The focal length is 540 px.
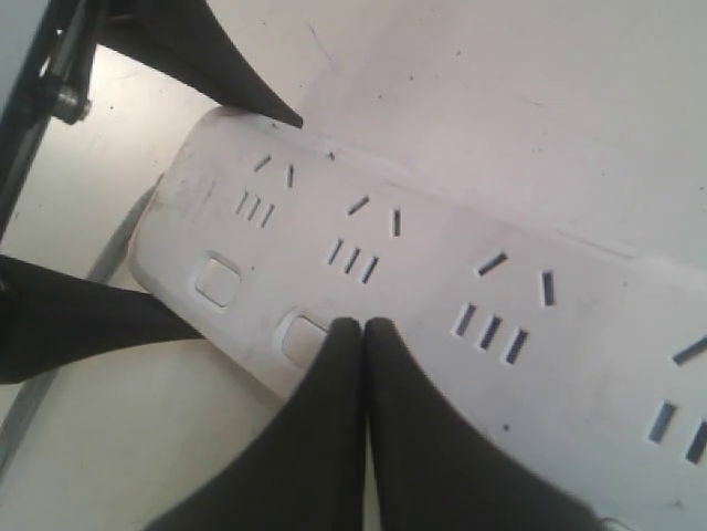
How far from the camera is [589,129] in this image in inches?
6.11

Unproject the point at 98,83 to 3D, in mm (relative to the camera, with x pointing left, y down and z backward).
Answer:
(139, -85, -301)

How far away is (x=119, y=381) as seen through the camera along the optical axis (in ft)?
0.688

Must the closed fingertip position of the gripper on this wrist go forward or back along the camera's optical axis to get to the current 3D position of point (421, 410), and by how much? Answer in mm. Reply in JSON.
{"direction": "back", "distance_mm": 36}

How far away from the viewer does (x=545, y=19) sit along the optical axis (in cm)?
17.6

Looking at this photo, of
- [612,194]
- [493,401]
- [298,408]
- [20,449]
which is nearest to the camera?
[298,408]

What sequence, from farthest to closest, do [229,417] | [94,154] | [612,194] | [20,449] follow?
[94,154], [20,449], [229,417], [612,194]

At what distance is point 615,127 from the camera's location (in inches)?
5.98

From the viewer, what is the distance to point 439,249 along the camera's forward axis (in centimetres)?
12.9

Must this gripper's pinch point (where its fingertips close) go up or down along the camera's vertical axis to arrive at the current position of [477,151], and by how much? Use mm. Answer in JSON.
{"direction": "up", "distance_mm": 59}

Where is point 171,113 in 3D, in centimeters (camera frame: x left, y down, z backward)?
(8.5, -5.9, -25.8)

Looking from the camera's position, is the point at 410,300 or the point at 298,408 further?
the point at 410,300

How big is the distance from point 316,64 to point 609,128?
11.7cm

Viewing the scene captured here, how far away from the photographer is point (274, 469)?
7.1 cm

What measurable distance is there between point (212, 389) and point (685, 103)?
16.6 centimetres

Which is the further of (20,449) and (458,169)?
(20,449)

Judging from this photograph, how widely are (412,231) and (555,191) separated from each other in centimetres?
4.8

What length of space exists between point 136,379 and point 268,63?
140 mm

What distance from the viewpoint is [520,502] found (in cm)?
6.4

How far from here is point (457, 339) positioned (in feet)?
0.395

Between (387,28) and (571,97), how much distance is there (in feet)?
0.265

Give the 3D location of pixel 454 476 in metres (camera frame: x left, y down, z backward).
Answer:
(-0.013, 0.031, -0.072)

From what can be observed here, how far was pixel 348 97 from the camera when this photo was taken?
0.206 metres

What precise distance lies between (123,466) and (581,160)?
18.1 cm

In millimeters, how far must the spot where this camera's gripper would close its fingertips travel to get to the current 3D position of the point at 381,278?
27

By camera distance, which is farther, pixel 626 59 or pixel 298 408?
pixel 626 59

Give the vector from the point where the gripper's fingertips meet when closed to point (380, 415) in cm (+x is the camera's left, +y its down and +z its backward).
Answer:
(-0.5, -0.3, 3.1)
